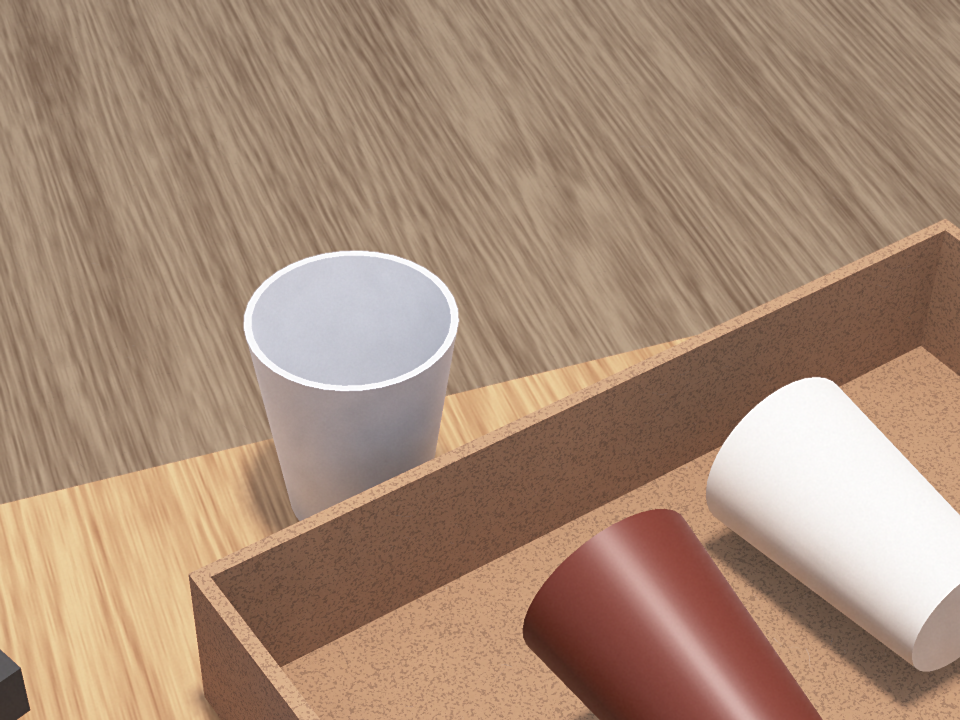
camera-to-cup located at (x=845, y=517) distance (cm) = 79.9
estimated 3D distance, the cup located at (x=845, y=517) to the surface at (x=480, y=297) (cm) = 141.5
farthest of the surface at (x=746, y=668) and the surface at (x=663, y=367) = surface at (x=663, y=367)
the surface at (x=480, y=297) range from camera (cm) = 220.0
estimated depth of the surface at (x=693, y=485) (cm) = 90.2
